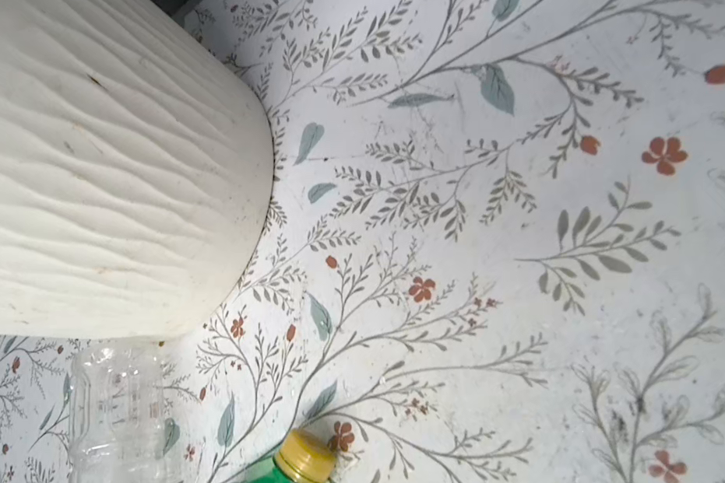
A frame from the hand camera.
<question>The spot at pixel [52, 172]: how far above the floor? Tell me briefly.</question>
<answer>Its height is 0.156 m.</answer>
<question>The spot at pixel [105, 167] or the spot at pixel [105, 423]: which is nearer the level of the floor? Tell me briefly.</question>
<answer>It's the spot at pixel [105, 423].</answer>
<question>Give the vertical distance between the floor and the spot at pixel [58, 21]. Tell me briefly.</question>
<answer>It's 0.173 m up.</answer>
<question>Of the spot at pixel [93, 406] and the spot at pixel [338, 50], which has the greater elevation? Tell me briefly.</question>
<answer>It's the spot at pixel [93, 406].</answer>
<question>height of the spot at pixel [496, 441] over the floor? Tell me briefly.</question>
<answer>It's 0.000 m up.</answer>
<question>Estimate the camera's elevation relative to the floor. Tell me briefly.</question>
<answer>It's 0.267 m up.</answer>
